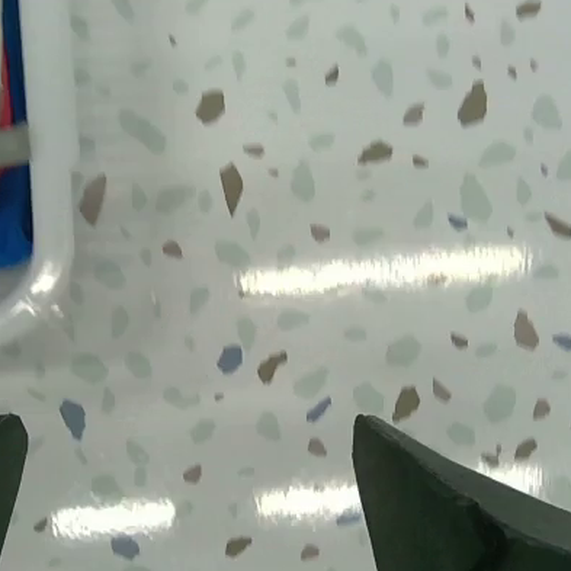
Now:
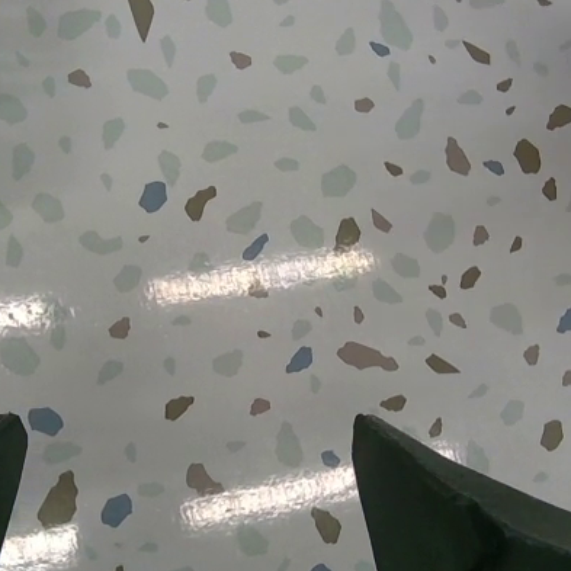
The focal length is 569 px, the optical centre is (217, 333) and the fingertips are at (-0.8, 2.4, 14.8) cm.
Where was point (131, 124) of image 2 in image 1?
[215, 292]
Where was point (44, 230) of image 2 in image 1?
[134, 384]
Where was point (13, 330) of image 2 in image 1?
[104, 468]
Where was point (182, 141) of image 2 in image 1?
[259, 309]
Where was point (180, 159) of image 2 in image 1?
[257, 325]
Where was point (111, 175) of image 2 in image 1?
[194, 337]
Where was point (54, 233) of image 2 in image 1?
[142, 387]
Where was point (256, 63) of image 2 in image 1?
[334, 235]
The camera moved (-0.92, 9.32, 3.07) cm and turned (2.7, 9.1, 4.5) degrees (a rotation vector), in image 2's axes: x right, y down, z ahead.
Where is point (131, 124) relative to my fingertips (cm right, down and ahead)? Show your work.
Match in image 1: (215, 292)
Lens distortion: small
With the camera's turn undone = (215, 292) rotated by (-2.7, -9.1, -4.5) degrees = (122, 322)
Disparity in y = 322 - 124 = 198 px
Pixels from centre = 322 - 333 = -11 px
Depth = (focal length × move down - pixels from centre × move ahead) / disparity = (569 × 9.32 - (-11) × 3.07) / 198 = (5303.08 - (-33.77)) / 198 = 5336.85 / 198 = 27.0 cm
Right of the camera = (x - centre x) × depth / focal length = (131 - 217) × 27.0 / 569 = -4.1 cm
Down from the camera = (y - centre y) × depth / focal length = (124 - 333) × 27.0 / 569 = -9.9 cm
Offset = (right, down, depth) - fingertips = (-4.1, -9.9, 27.0) - (-0.8, 2.4, 14.8) = (-3.3, -12.3, 12.2) cm
Would the fingertips close on that exact spot? no
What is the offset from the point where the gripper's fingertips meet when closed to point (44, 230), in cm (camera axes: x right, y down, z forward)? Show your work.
Match in image 1: (134, 384)
Lens distortion: small
With the camera's turn undone = (134, 384) rotated by (-2.7, -9.1, -4.5) degrees = (44, 424)
Disparity in y = 424 - 230 = 194 px
Pixels from centre = 424 - 333 = 91 px
Depth = (focal length × move down - pixels from centre × move ahead) / disparity = (569 × 9.32 - 91 × 3.07) / 194 = (5303.08 - 279.37) / 194 = 5023.71 / 194 = 25.9 cm
Right of the camera = (x - centre x) × depth / focal length = (44 - 217) × 25.9 / 569 = -7.9 cm
Down from the camera = (y - centre y) × depth / focal length = (230 - 333) × 25.9 / 569 = -4.7 cm
Offset = (right, down, depth) - fingertips = (-7.9, -4.7, 25.9) - (-0.8, 2.4, 14.8) = (-7.1, -7.1, 11.1) cm
Would the fingertips close on that exact spot? no
